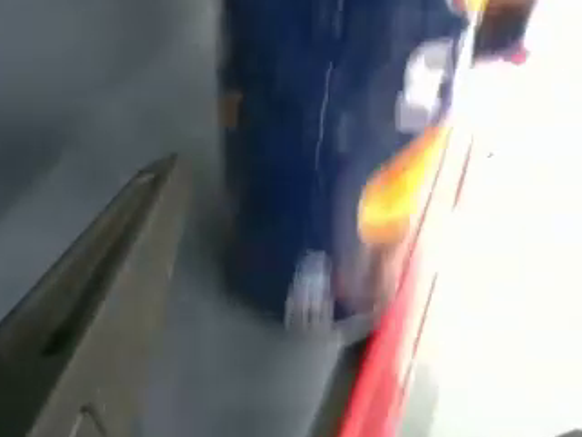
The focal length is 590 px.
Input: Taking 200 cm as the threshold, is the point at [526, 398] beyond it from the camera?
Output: no
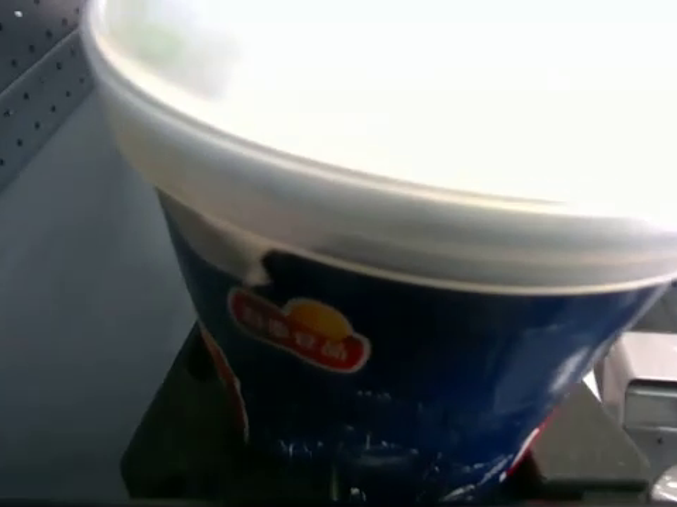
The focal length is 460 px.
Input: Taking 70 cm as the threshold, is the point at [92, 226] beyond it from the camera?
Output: no
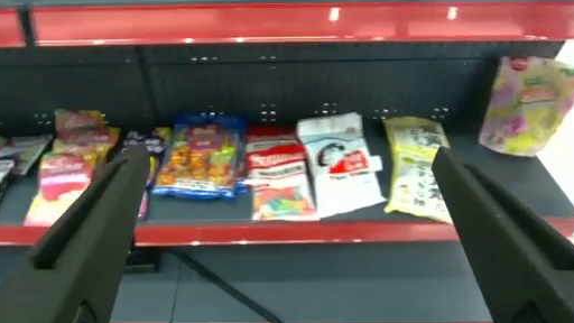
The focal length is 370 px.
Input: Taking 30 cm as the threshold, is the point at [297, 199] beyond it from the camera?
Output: yes
